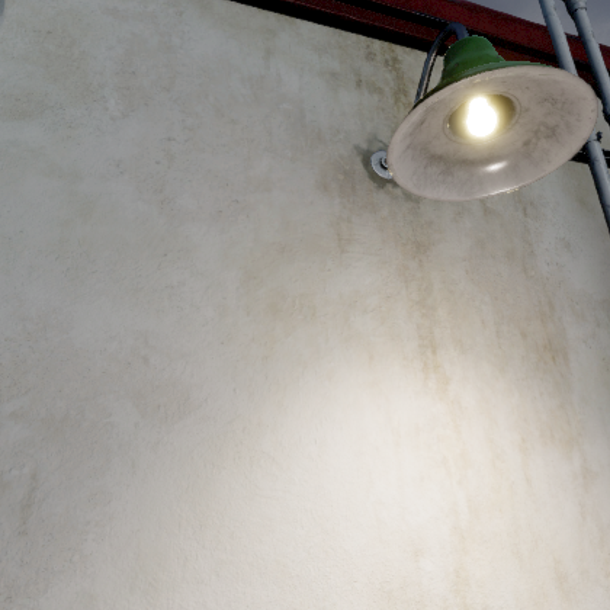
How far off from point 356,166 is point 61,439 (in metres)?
1.12

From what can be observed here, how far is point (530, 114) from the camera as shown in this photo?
101 centimetres

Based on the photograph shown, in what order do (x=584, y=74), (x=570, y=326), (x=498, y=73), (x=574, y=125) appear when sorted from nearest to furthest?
1. (x=498, y=73)
2. (x=574, y=125)
3. (x=570, y=326)
4. (x=584, y=74)

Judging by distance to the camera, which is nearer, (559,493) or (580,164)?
(559,493)

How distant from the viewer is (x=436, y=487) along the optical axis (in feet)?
4.07

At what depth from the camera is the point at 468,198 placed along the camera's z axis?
1218 millimetres

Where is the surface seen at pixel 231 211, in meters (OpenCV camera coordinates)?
(-0.20, -0.27, 1.36)

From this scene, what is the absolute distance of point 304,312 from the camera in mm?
1313

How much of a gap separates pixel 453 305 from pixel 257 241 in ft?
2.12

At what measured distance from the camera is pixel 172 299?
1235mm

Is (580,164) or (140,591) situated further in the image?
(580,164)

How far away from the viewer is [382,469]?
4.00ft

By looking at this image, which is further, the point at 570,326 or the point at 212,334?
the point at 570,326

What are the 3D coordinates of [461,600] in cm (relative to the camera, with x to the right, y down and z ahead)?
(40, 75, 116)

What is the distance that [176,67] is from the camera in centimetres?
148

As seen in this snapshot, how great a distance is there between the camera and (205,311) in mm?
1246

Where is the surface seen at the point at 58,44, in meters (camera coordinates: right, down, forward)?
(-0.70, -0.75, 1.40)

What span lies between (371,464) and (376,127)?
1.13m

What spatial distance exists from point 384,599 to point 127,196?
1.21m

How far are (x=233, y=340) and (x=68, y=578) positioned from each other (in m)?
0.58

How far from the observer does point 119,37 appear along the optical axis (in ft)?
4.80

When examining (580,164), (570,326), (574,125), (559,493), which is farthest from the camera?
(580,164)

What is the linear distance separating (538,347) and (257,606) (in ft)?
3.62
